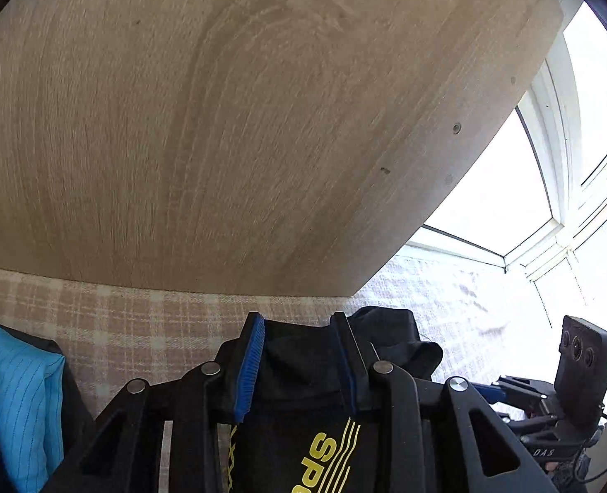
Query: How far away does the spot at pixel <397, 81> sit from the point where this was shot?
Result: 11.8 cm
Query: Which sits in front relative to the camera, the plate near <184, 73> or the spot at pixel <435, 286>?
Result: plate not found
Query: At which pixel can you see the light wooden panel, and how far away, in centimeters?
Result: <239, 129>, 12.1 cm
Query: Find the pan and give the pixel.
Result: no pan in this image
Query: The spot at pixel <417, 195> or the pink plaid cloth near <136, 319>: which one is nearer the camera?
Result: the pink plaid cloth near <136, 319>
